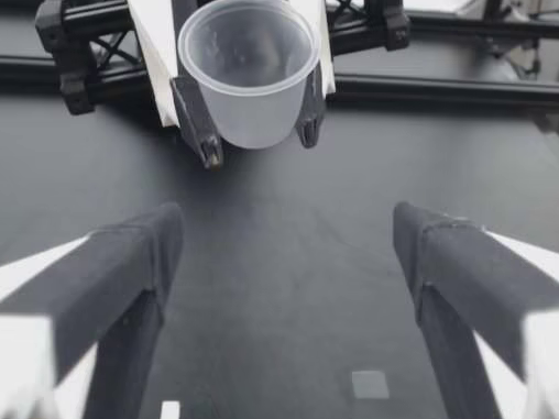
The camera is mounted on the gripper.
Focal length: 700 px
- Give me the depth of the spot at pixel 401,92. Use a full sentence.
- The spot at pixel 401,92 is at a depth of 62.6 cm.
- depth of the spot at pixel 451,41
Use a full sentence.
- In this image, the depth of the spot at pixel 451,41 is roughly 74.6 cm.
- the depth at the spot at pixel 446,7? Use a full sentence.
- The camera sees the spot at pixel 446,7 at a depth of 82.4 cm.
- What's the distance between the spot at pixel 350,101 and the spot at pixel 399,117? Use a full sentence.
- The spot at pixel 399,117 lies at a distance from the spot at pixel 350,101 of about 4.7 cm.
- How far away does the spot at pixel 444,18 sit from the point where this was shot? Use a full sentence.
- Looking through the camera, the spot at pixel 444,18 is about 75.8 cm away.
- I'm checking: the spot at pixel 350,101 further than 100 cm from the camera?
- No
